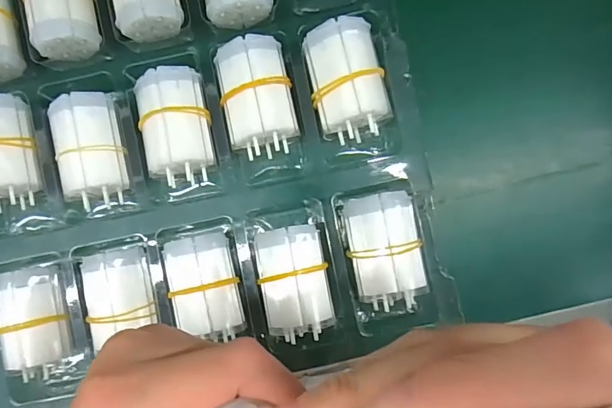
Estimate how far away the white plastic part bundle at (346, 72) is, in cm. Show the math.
Edges: (334, 17), (359, 143)
Physical span ≈ 7.6 cm
Span in the image = sqrt((359 - 334)^2 + (143 - 17)^2) = 128 px
Focal length ≈ 440 px
Depth = focal length * physical span / span in the image = 440 * 7.6 / 128 = 26.1 cm
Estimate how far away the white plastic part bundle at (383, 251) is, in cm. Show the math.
Edges: (371, 194), (389, 312)
Physical span ≈ 7.0 cm
Span in the image = sqrt((389 - 371)^2 + (312 - 194)^2) = 119 px
Depth = focal length * physical span / span in the image = 440 * 7.0 / 119 = 25.9 cm
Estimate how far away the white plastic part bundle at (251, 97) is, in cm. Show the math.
Edges: (247, 34), (270, 159)
Physical span ≈ 7.6 cm
Span in the image = sqrt((270 - 247)^2 + (159 - 34)^2) = 127 px
Depth = focal length * physical span / span in the image = 440 * 7.6 / 127 = 26.3 cm
